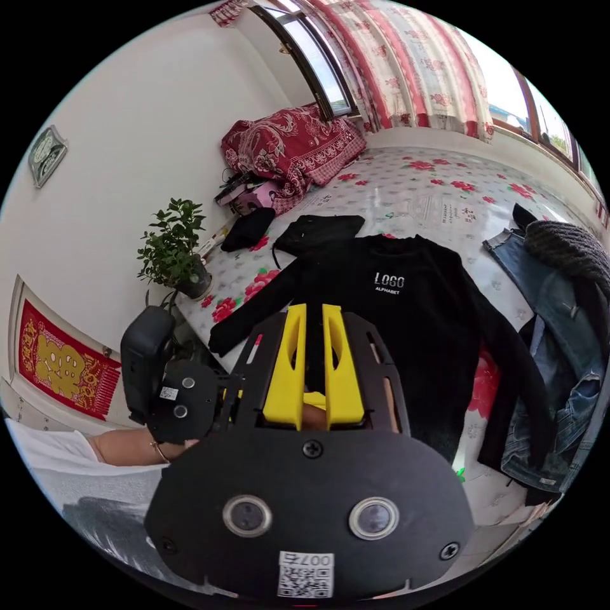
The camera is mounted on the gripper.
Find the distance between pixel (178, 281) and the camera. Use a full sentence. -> By my estimate, pixel (178, 281) is 669 mm from the camera.
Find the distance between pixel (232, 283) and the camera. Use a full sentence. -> By my estimate, pixel (232, 283) is 796 mm from the camera.
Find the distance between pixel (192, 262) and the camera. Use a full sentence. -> By my estimate, pixel (192, 262) is 666 mm from the camera.
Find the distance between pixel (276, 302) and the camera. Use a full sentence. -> By my estimate, pixel (276, 302) is 579 mm from the camera.
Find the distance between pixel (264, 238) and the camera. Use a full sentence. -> By my estimate, pixel (264, 238) is 902 mm from the camera.
